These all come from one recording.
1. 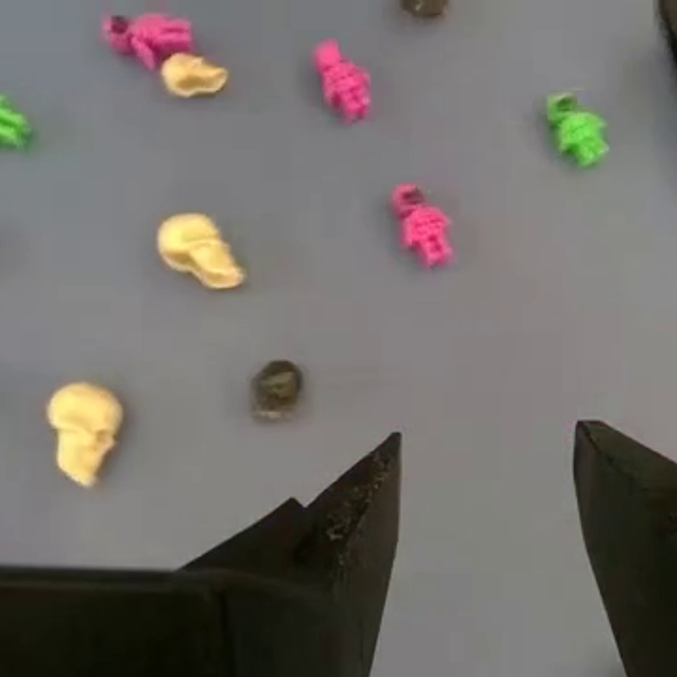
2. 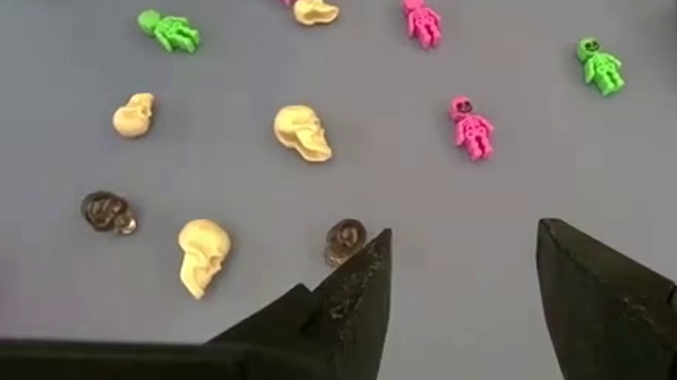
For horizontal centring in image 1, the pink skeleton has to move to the right.
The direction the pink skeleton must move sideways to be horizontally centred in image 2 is left.
